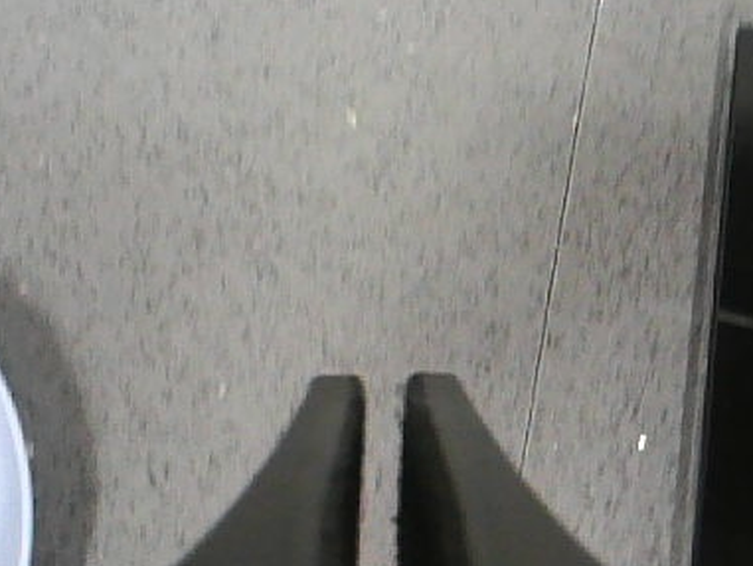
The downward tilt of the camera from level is 69°.
